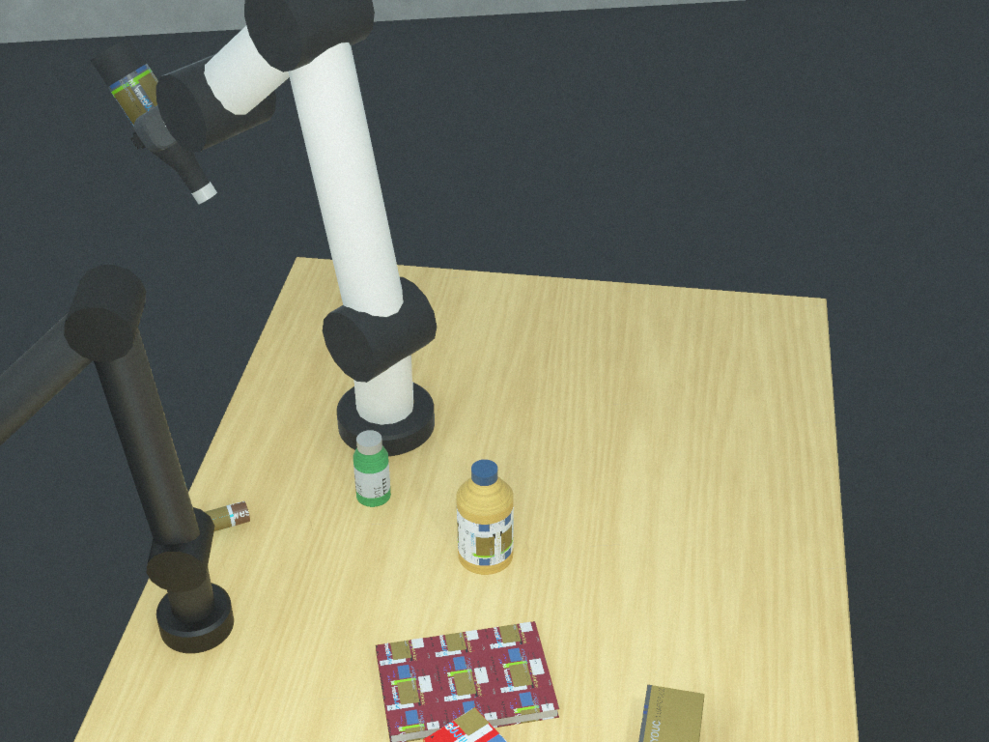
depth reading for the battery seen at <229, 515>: 1.6 metres
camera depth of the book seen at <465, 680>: 1.5 metres
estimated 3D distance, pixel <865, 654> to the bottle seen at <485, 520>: 1.0 metres
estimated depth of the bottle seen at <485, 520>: 1.5 metres
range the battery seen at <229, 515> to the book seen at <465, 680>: 0.4 metres
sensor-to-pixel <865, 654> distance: 2.3 metres
